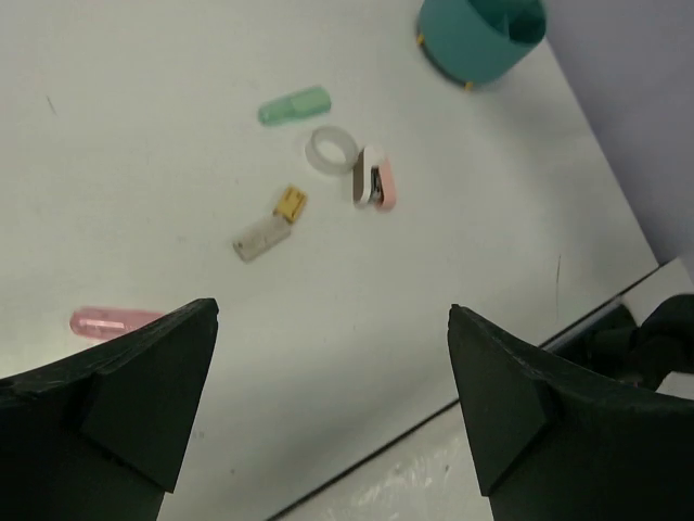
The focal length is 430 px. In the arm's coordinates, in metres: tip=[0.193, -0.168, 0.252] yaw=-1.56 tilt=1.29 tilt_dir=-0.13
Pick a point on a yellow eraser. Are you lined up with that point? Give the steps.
Yellow eraser: pixel (293, 201)
Going straight down, the gripper lands at: (213, 379)
Gap right in the picture ≈ 0.051 m
Gap up in the picture ≈ 0.166 m
Picture right, in the arm's axes = (cos(yaw), sin(yaw)) = (cos(-1.56), sin(-1.56)) = (0.011, -1.000)
Picture up, in the arm's axes = (-sin(yaw), cos(yaw)) = (1.000, 0.011)
Move = gap right × picture right + gap up × picture up = 0.051 × (0.011, -1.000) + 0.166 × (1.000, 0.011) = (0.167, -0.049) m
New position = tip + move = (0.193, -0.168) + (0.167, -0.049) = (0.360, -0.217) m
Length of the move = √(0.167² + (-0.049)²) = 0.174 m
Lined up (within 0.02 m)? 0.174 ≥ 0.02, so no
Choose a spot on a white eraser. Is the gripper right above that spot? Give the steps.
White eraser: pixel (273, 228)
Going straight down, the gripper lands at: (213, 379)
Gap right in the picture ≈ 0.035 m
Gap up in the picture ≈ 0.136 m
Picture right, in the arm's axes = (cos(yaw), sin(yaw)) = (cos(-1.56), sin(-1.56)) = (0.011, -1.000)
Picture up, in the arm's axes = (-sin(yaw), cos(yaw)) = (1.000, 0.011)
Move = gap right × picture right + gap up × picture up = 0.035 × (0.011, -1.000) + 0.136 × (1.000, 0.011) = (0.136, -0.034) m
New position = tip + move = (0.193, -0.168) + (0.136, -0.034) = (0.329, -0.202) m
Length of the move = √(0.136² + (-0.034)²) = 0.140 m
Lined up (within 0.02 m)? 0.140 ≥ 0.02, so no
